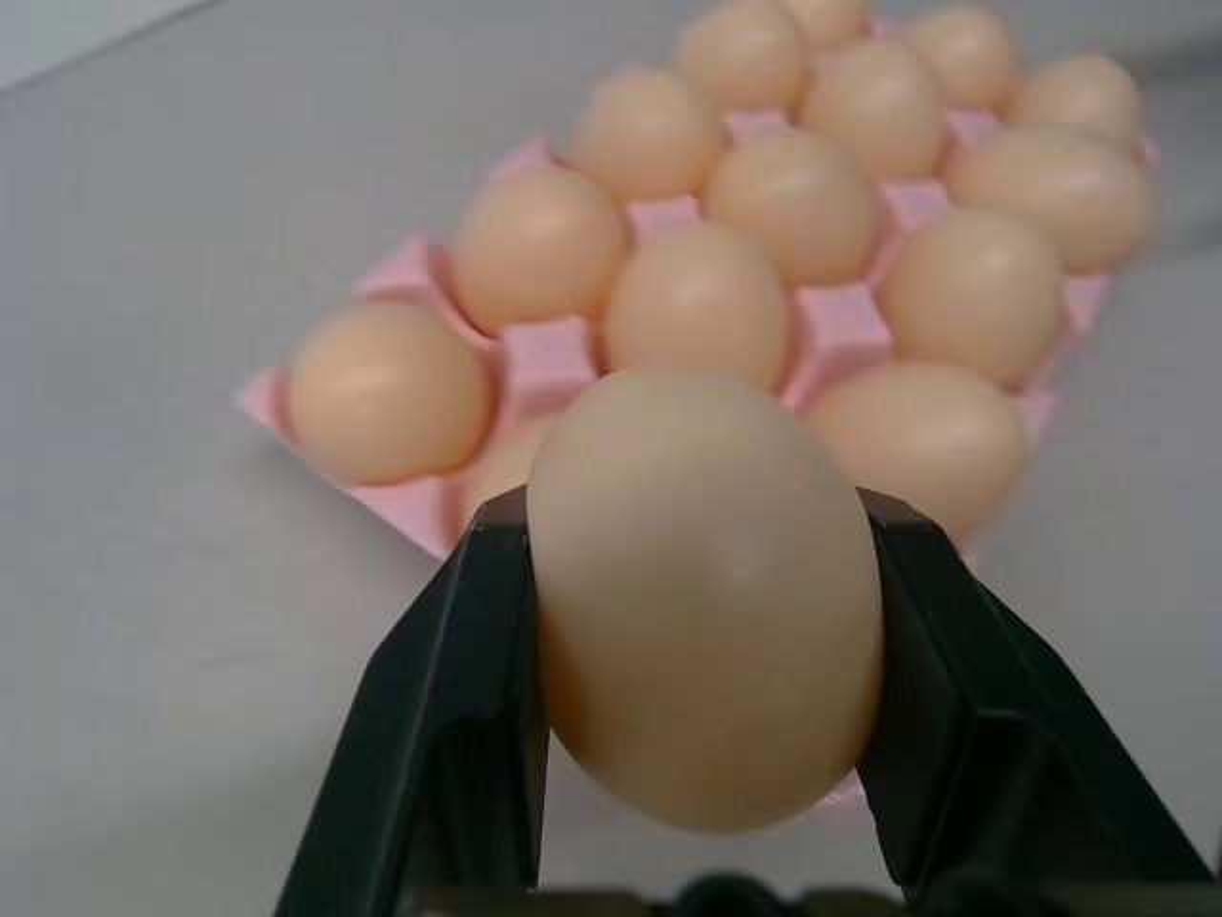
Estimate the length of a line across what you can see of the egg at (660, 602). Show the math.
Actual span: about 3.3 cm
Opposite edges: (540, 612), (879, 585)
Apparent span = sqrt((879 - 540)^2 + (612 - 585)^2) = 340 px
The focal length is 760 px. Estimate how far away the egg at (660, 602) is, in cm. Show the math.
Distance from the camera = focal length * actual span / apparent span = 760 * 3.3 / 340 = 7.4 cm
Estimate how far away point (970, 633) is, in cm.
6.6
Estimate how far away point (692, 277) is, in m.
0.15
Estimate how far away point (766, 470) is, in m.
0.07
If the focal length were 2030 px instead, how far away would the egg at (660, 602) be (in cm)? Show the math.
Distance from the camera = focal length * actual span / apparent span = 2030 * 3.3 / 340 = 19.7 cm
